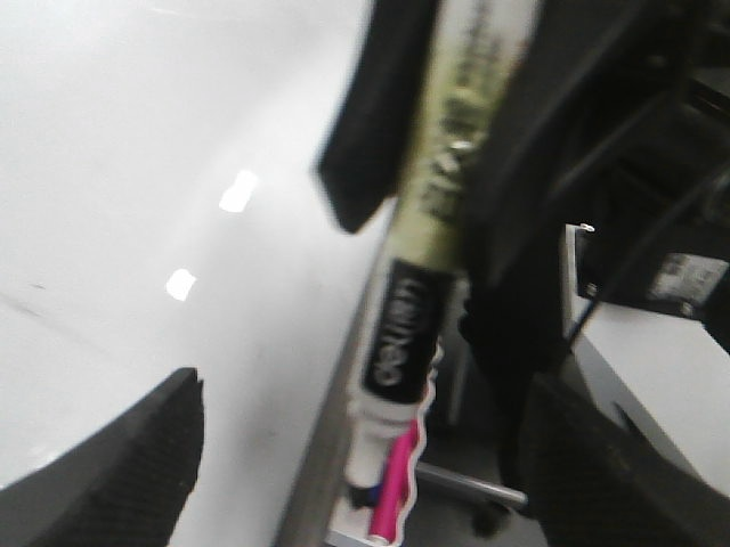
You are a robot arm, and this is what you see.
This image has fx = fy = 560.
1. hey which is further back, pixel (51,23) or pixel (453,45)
pixel (51,23)
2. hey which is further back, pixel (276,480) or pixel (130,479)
pixel (276,480)
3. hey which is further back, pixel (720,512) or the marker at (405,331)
marker at (405,331)
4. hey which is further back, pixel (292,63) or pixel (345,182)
pixel (292,63)
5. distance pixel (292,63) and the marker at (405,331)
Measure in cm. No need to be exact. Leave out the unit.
25
